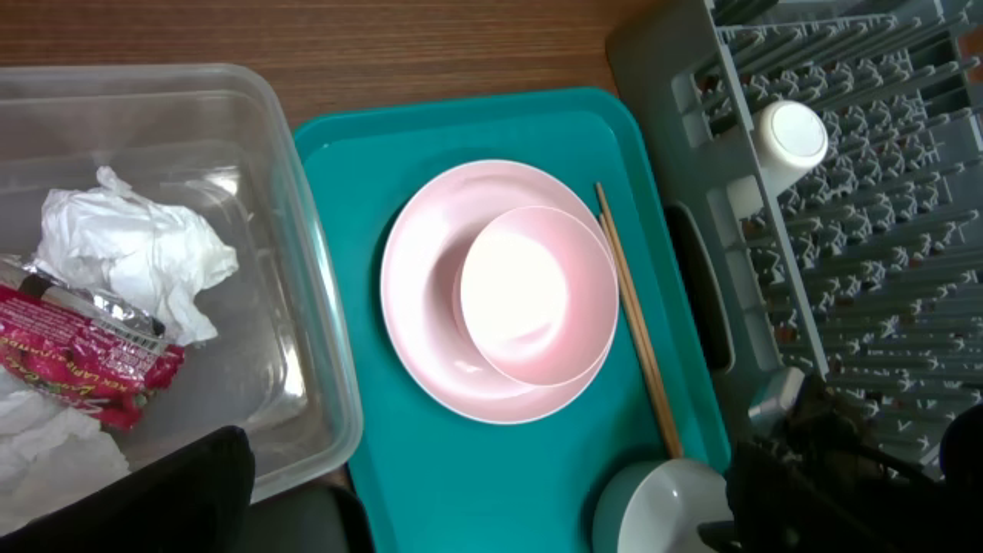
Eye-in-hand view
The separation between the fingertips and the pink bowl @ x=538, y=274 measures 28.8 cm.
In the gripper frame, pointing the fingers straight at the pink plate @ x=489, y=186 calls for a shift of 0.3 cm left and 2.9 cm down.
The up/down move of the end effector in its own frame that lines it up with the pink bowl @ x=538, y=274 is 9.2 cm down.
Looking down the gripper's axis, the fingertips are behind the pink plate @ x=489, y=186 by 28.6 cm.
